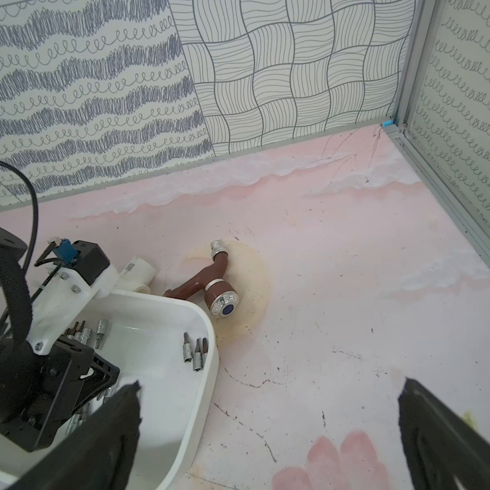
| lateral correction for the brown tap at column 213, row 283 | Left. |
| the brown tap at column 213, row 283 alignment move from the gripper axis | Left 6.8 cm and down 11.2 cm. |
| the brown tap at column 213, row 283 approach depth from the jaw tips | 22.0 cm. |
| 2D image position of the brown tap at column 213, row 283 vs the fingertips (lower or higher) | Higher. |
